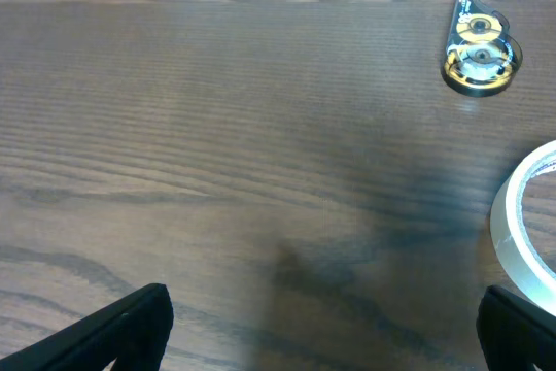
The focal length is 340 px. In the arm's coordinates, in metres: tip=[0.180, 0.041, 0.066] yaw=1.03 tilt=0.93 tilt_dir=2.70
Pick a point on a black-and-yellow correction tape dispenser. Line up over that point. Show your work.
Black-and-yellow correction tape dispenser: at (482, 51)
Where the gripper would land: (340, 324)
Offset right in the picture ≈ 0.095 m
Offset up in the picture ≈ 0.161 m
Picture right, in the arm's axes = (cos(yaw), sin(yaw)) = (cos(1.03), sin(1.03)) = (0.515, 0.857)
Picture up, in the arm's axes = (-sin(yaw), cos(yaw)) = (-0.857, 0.515)
Move = offset right · picture right + offset up · picture up = 0.095 · (0.515, 0.857) + 0.161 · (-0.857, 0.515) = (-0.089, 0.164) m
Target = tip + move = (0.180, 0.041) + (-0.089, 0.164) = (0.091, 0.205) m
Distance to move = √((-0.089)² + 0.164²) = 0.187 m
Lined up already (within 0.02 m)? 0.187 ≥ 0.02, so no
